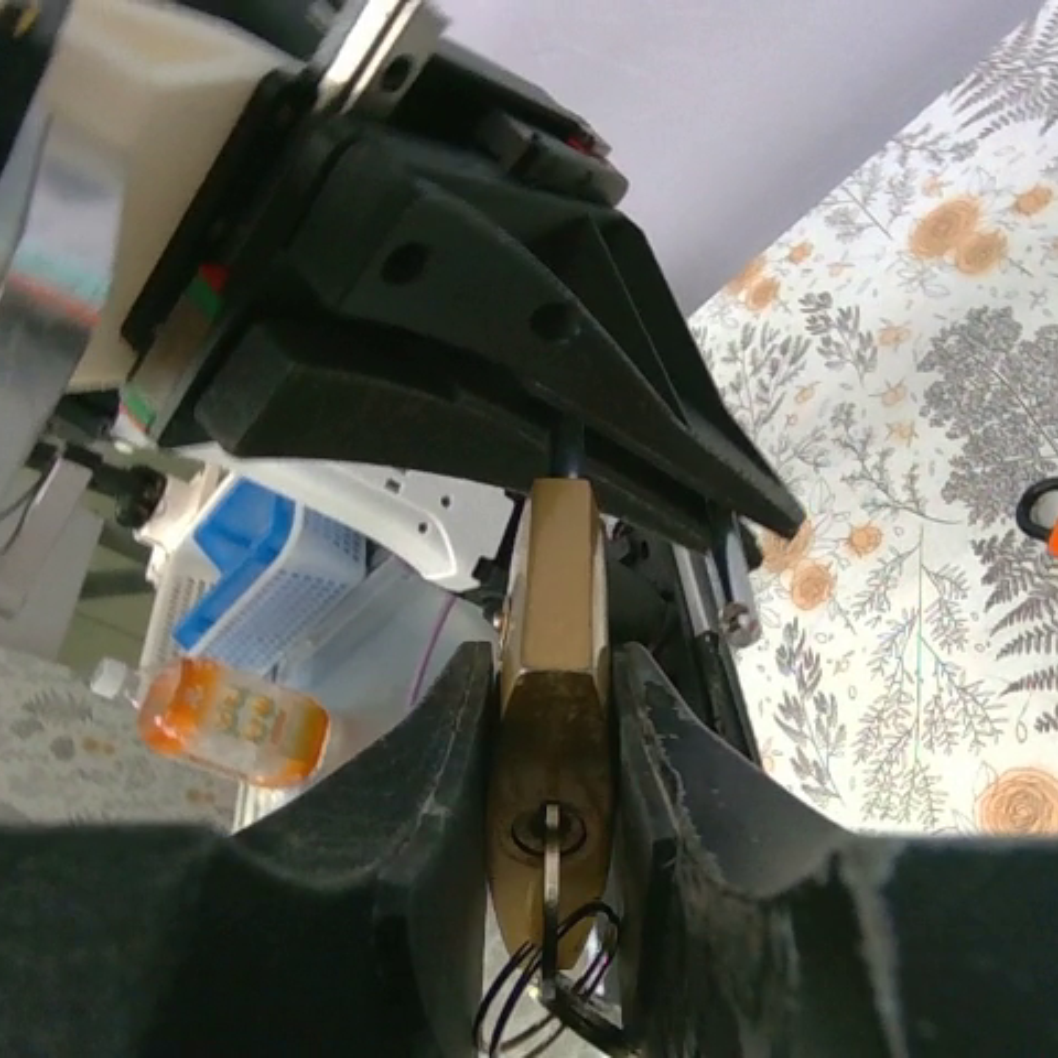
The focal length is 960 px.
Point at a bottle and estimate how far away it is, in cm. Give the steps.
Location: (223, 721)
Edges: (93, 676), (323, 751)
Size in pixels = √((323 - 93)² + (751 - 676)²) = 242 px
True size ≈ 20.4 cm
Depth = focal length × true size / size in pixels = 960 × 20.4 / 242 = 80.9 cm
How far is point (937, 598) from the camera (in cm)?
47.2
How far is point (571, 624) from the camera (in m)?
0.122
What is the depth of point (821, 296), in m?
0.645
